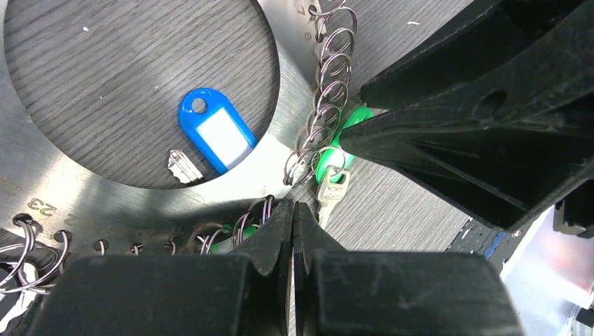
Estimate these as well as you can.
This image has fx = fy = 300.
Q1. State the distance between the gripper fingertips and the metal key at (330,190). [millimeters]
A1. Approximately 21 millimeters.

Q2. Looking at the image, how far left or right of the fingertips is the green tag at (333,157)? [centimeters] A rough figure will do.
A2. 2 centimeters to the right.

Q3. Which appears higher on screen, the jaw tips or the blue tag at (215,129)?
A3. The blue tag at (215,129).

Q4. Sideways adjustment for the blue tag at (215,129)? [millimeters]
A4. 29 millimeters to the left.

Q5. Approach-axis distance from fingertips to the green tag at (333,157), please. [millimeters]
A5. Approximately 17 millimeters.

